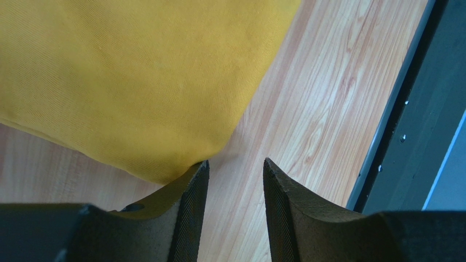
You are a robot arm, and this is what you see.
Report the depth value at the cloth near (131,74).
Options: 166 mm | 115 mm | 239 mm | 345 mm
115 mm
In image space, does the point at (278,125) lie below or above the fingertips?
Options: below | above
above
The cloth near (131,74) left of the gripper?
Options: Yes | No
Yes
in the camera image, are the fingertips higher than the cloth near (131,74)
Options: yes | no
no
